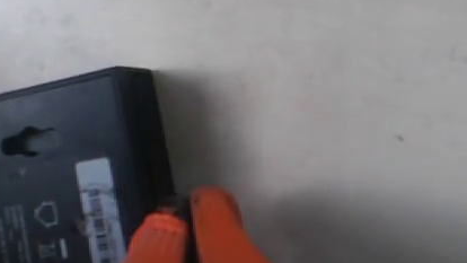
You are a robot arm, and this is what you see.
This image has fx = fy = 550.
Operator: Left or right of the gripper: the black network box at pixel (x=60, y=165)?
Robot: left
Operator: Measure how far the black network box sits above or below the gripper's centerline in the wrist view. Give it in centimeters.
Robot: up by 1.4
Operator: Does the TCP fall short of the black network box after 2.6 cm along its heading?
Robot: no
